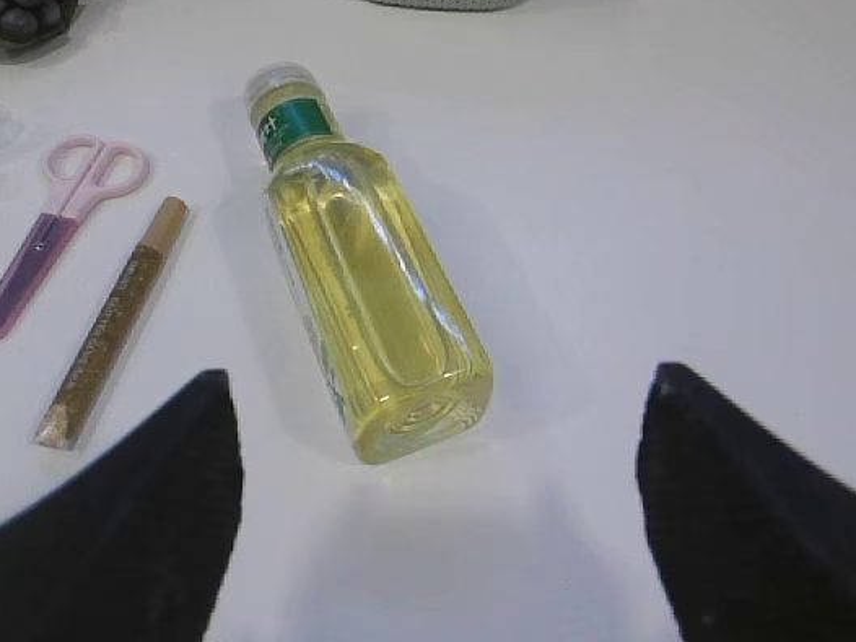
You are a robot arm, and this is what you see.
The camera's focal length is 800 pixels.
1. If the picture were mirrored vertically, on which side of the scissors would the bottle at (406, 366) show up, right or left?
Right.
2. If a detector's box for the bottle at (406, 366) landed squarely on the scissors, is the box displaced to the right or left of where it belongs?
Left.
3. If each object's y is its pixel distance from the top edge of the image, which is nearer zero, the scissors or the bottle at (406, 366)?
The scissors.
